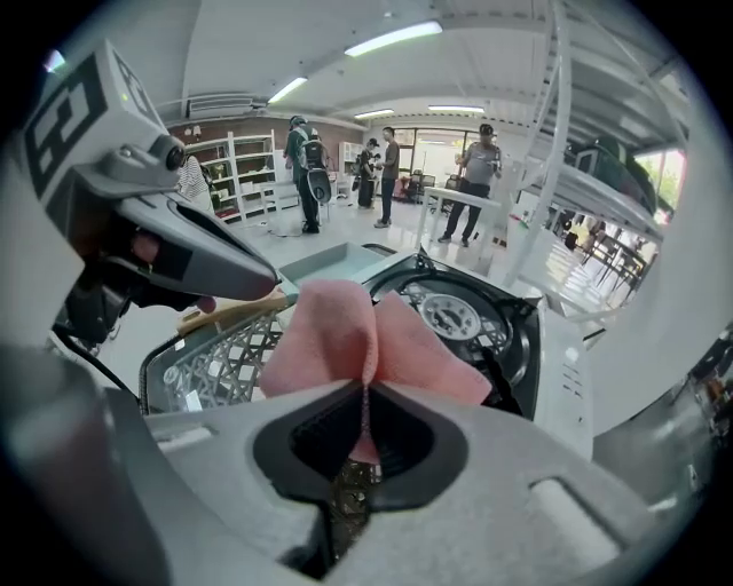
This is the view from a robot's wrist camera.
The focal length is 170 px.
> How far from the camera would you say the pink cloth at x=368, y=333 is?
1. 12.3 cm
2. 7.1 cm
1.
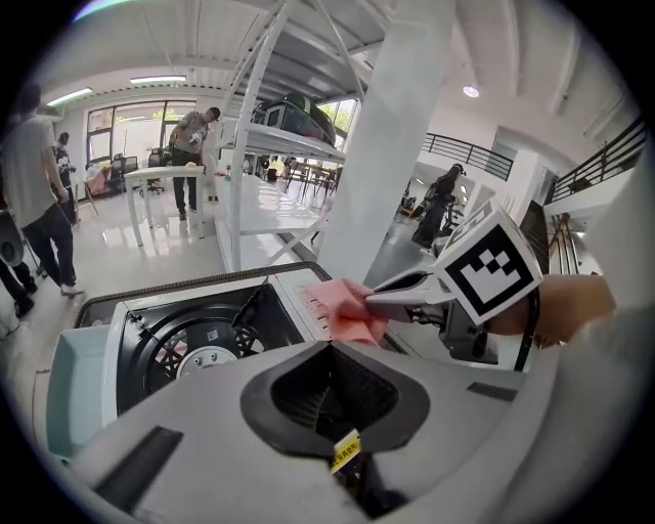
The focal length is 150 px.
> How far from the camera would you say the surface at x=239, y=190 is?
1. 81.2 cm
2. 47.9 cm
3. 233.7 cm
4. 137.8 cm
2.
